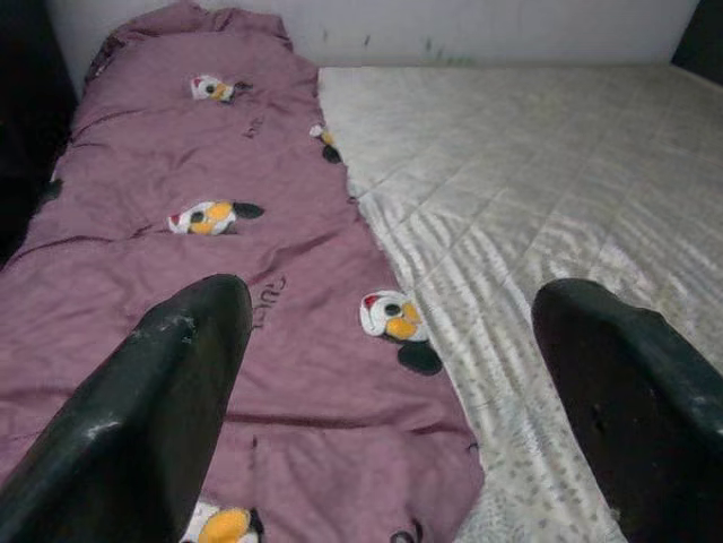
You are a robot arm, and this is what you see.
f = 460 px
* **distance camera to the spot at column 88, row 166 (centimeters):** 78
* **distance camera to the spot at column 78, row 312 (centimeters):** 54
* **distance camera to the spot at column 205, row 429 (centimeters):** 8
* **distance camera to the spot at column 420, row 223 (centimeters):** 75
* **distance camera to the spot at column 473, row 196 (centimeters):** 82
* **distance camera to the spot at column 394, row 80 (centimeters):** 126
